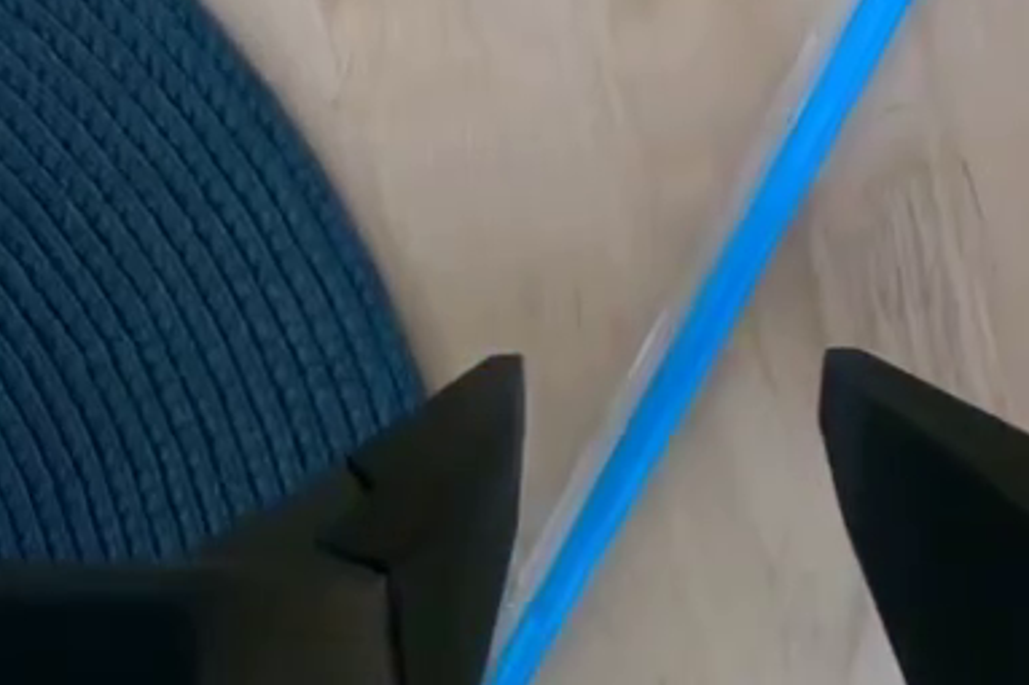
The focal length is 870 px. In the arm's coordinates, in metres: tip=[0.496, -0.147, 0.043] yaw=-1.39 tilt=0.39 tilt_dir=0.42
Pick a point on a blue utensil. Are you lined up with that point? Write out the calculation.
Blue utensil: pixel (799, 151)
Spot straight below the gripper: (670, 353)
Gap right in the picture: about 0.020 m
Gap up in the picture: about 0.033 m
Picture right, in the arm's axes = (cos(yaw), sin(yaw)) = (cos(-1.39), sin(-1.39)) = (0.180, -0.984)
Picture up, in the arm's axes = (-sin(yaw), cos(yaw)) = (0.984, 0.180)
Move = gap right * picture right + gap up * picture up = 0.020 * (0.180, -0.984) + 0.033 * (0.984, 0.180) = (0.036, -0.014) m
Goal = tip + move = (0.496, -0.147) + (0.036, -0.014) = (0.532, -0.161) m
Distance to move = sqrt(0.036^2 + (-0.014)^2) = 0.039 m
Lined up (within 0.02 m)? 0.039 >= 0.02, so no
